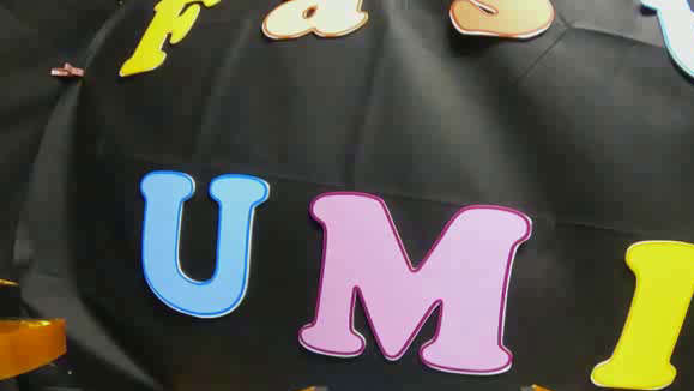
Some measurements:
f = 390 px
How far away does the spot at column 687, row 294 sit from the point where this was shot?
A) 0.171 m
B) 0.762 m
C) 1.607 m
D) 0.361 m
D

The spot at column 611, row 161 or the spot at column 213, row 71, farther from camera?
A) the spot at column 213, row 71
B) the spot at column 611, row 161
A

Next, the distance between the spot at column 386, row 359 and the spot at column 396, row 149.
A) 0.175 m
B) 0.356 m
B

Which one is farther, camera-wise: the spot at column 386, row 359 or the spot at column 647, row 313?
A) the spot at column 647, row 313
B) the spot at column 386, row 359
B

